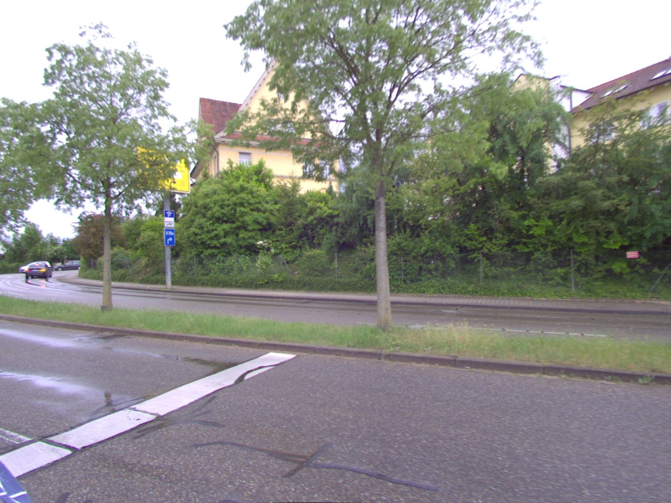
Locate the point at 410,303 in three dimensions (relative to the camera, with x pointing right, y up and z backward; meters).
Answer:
(2.92, -1.97, -16.55)

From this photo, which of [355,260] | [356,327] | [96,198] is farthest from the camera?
[355,260]

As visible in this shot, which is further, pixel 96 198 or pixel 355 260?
pixel 355 260

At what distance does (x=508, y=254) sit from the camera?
16.0 metres

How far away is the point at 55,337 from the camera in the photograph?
28.9ft

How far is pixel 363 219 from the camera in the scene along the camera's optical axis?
18.5 m

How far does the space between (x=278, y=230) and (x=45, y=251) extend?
6414 centimetres

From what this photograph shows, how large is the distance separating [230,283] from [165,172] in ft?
41.8

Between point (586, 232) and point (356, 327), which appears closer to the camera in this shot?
point (356, 327)

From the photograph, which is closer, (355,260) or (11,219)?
(11,219)

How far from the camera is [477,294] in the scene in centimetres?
1597

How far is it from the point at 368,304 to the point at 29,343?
36.7 ft

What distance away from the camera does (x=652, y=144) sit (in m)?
13.8

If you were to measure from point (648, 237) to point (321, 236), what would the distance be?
515 inches

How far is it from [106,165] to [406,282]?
12031 mm

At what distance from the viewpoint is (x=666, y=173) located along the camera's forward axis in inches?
534

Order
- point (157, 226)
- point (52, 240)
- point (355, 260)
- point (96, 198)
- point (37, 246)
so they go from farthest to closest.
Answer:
point (52, 240)
point (37, 246)
point (157, 226)
point (355, 260)
point (96, 198)

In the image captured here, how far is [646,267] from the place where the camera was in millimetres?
14138

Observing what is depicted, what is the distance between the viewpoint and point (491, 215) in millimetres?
16898

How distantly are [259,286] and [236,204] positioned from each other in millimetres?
5183

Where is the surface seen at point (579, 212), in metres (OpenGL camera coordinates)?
(7.77, 1.23, -13.76)

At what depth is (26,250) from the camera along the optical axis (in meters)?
65.6

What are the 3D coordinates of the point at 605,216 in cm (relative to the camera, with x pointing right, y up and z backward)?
(930, 119, -1489)
